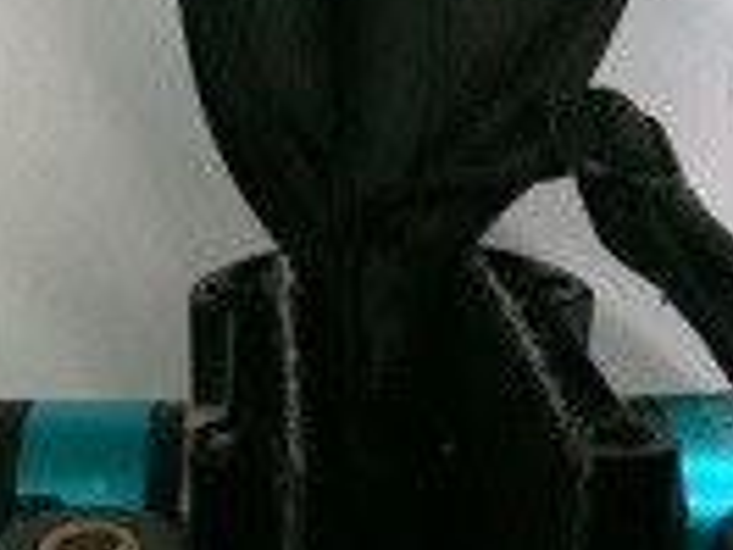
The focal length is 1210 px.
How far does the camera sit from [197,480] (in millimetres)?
77

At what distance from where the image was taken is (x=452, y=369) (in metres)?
0.102

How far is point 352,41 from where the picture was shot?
100mm

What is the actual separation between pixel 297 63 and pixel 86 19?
4.9 centimetres

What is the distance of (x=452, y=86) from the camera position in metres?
0.101

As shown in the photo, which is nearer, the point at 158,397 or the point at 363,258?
the point at 363,258

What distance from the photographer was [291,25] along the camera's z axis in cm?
10.2

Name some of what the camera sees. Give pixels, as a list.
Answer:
- black bow tie (408, 63)

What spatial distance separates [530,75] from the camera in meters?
0.102

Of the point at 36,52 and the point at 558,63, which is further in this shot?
the point at 36,52

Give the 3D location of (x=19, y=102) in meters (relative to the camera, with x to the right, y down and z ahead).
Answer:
(-0.041, -0.020, 0.138)

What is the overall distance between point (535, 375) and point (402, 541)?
2.0cm

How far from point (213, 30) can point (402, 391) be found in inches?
1.36

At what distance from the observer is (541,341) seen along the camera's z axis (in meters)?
0.089

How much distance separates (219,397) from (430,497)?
21 millimetres

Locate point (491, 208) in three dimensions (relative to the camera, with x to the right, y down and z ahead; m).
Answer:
(0.010, -0.006, 0.103)

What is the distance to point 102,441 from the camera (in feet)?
0.274

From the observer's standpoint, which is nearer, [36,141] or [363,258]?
[363,258]
